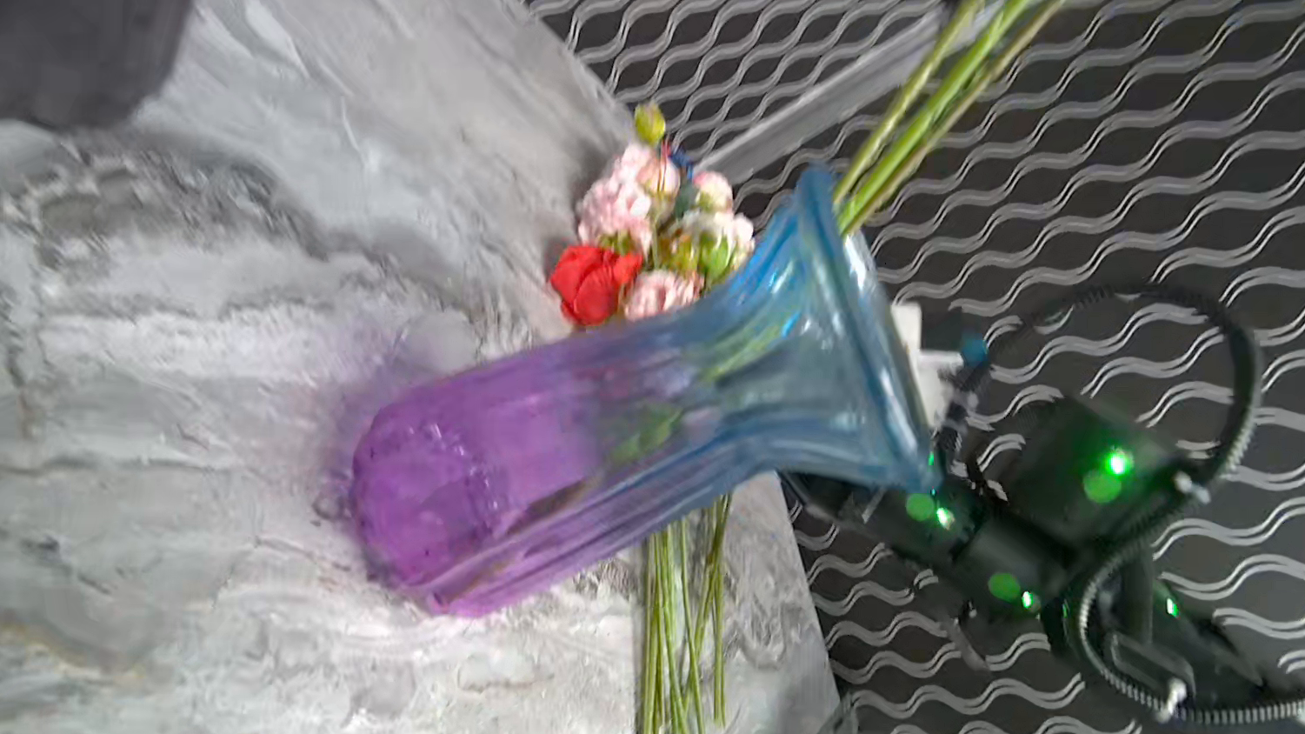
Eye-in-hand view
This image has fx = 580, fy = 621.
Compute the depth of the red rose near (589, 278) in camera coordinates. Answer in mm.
The red rose near (589, 278) sits about 433 mm away.
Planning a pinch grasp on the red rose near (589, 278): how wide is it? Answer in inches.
The red rose near (589, 278): about 2.0 in.
